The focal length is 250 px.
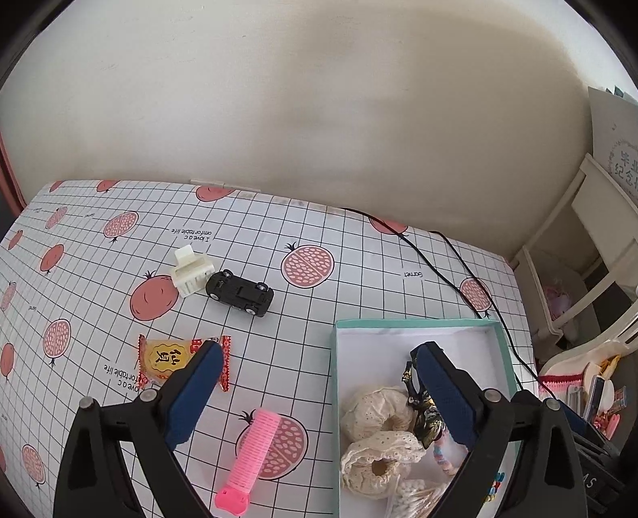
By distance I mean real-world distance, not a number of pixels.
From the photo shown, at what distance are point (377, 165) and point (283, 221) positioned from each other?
0.194 meters

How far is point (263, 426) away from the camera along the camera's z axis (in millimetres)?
169

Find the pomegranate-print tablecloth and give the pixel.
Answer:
(98, 248)

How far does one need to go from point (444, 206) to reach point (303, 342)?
0.372 meters

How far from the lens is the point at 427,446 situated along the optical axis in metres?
0.156

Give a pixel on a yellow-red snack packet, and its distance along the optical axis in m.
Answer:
[166, 361], 0.186 m

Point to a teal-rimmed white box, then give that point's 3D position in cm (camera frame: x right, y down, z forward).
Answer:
(415,323), at (10.6, 6.9, 25.1)

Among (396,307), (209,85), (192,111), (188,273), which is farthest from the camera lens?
(192,111)

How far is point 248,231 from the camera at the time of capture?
0.339 m

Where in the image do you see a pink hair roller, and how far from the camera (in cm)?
(249, 454), 15.0 cm

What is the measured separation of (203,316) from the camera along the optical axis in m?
0.250

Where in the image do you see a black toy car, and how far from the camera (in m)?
[241, 293], 0.246 m

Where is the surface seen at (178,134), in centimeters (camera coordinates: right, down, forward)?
(-27.5, -25.0, 38.8)

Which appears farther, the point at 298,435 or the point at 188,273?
the point at 188,273

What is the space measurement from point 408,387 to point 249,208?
0.323 metres

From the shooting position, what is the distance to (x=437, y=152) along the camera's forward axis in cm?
35.7

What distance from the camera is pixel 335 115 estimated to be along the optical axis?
34.8 cm

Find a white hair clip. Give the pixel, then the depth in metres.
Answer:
(191, 272), 0.247 metres

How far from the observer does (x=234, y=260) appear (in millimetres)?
303

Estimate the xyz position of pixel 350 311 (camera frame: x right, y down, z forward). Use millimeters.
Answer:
(36, 60, 281)

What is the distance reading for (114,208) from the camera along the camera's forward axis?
13.38 inches

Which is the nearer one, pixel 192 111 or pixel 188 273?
pixel 188 273

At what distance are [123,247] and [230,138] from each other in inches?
10.38
